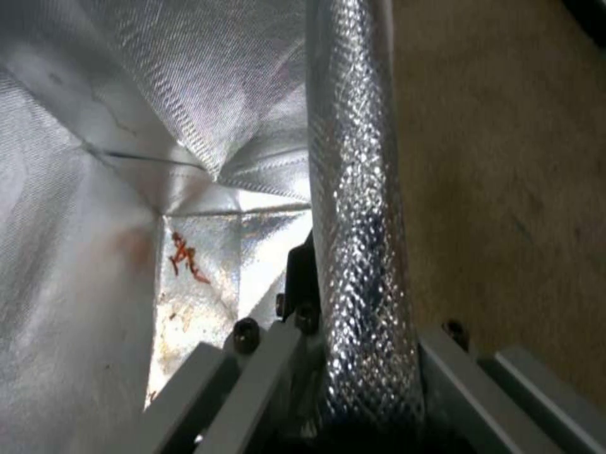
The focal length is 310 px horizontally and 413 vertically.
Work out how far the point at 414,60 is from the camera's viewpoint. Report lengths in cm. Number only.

71.4

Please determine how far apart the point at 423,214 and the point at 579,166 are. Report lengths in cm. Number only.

32.5

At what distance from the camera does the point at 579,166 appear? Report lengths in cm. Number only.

58.5

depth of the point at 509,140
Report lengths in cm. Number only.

61.7

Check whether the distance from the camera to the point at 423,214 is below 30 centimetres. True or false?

false

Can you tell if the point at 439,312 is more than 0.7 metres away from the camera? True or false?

false

